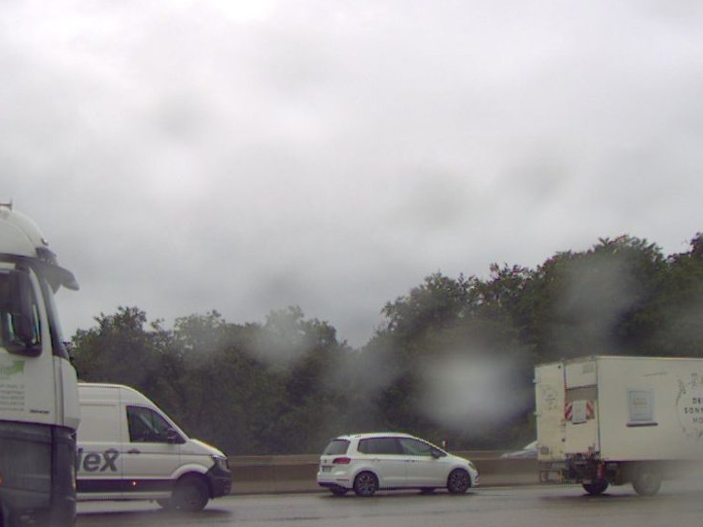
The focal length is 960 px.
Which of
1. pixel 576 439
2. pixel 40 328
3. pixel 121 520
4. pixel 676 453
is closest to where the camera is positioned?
pixel 40 328

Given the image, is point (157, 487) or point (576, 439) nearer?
point (157, 487)

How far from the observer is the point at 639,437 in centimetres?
2332

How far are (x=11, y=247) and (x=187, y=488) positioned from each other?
33.5 ft

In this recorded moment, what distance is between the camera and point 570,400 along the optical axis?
75.7 ft

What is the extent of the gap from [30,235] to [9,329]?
0.98 meters

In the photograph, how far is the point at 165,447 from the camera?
731 inches

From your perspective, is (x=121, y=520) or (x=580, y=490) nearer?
(x=121, y=520)

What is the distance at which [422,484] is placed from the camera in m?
25.0

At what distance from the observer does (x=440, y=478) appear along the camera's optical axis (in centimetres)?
2542

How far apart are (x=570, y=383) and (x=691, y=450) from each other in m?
3.88

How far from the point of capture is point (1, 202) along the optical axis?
31.6ft

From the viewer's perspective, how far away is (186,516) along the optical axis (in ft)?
60.9

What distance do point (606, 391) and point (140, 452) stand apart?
11007 mm

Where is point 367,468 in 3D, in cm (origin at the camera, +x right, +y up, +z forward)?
(36, -503, 2451)

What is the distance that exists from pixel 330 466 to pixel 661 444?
7760mm

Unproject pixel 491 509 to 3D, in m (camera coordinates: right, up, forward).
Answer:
(2.24, -3.86, 15.84)

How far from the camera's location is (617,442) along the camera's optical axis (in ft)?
75.5

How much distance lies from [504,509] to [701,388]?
10.5m

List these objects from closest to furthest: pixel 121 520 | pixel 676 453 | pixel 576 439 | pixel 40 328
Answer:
pixel 40 328 < pixel 121 520 < pixel 576 439 < pixel 676 453

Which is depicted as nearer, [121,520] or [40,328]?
[40,328]

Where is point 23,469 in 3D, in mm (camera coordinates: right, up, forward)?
(-3286, -1966, 9119)

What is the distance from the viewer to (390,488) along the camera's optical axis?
24700 millimetres
